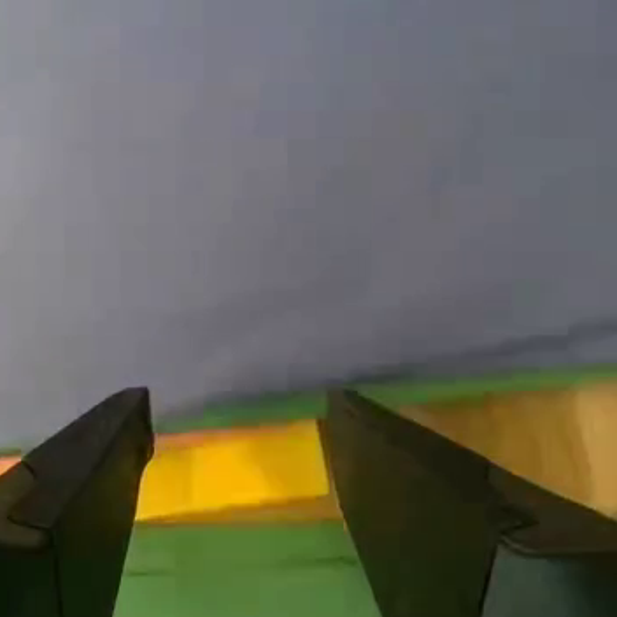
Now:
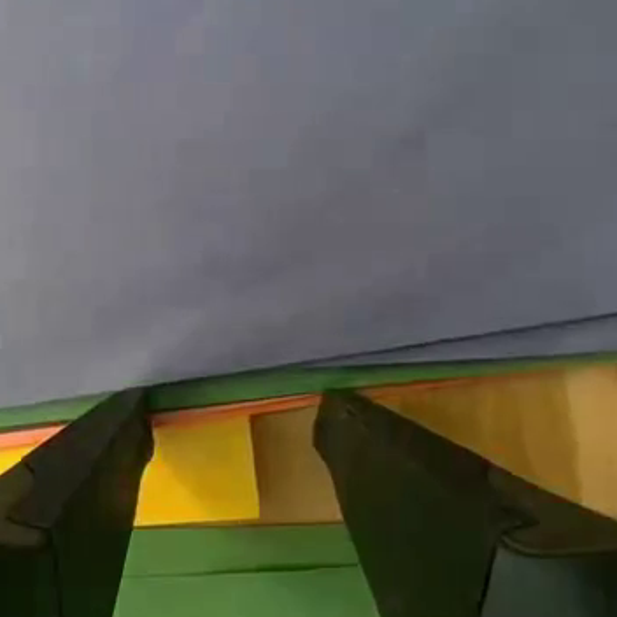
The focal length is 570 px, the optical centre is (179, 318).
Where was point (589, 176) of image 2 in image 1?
[584, 213]
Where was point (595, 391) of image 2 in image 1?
[603, 405]
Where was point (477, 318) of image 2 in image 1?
[493, 341]
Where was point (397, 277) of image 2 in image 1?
[418, 306]
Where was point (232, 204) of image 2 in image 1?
[267, 244]
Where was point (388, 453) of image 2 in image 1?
on the gripper
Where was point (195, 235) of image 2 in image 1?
[234, 273]
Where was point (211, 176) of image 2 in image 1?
[247, 220]
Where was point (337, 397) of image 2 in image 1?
on the gripper
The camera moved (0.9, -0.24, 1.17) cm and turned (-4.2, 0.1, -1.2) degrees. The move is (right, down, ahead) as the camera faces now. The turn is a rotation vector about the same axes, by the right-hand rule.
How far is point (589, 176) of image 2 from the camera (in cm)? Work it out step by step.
Match in image 1: (584, 213)
Lens distortion: too large to triangulate
Depth ~ 10.3 cm
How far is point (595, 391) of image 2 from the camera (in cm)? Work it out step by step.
Match in image 1: (603, 405)
Lens distortion: too large to triangulate
Depth ~ 10.3 cm
